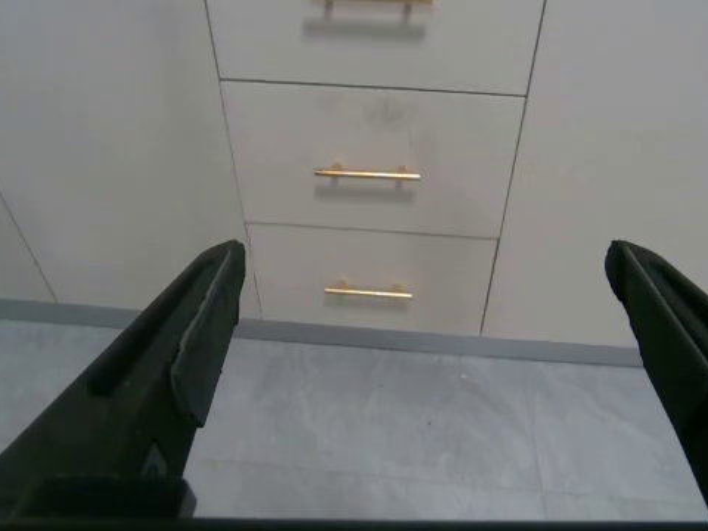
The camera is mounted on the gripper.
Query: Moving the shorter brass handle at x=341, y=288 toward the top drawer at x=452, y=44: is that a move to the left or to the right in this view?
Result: right
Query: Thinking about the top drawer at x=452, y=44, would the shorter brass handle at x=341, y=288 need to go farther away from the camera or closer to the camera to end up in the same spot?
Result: closer
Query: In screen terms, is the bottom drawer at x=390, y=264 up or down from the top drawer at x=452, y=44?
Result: down
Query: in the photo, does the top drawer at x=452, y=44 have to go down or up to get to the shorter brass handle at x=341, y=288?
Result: down
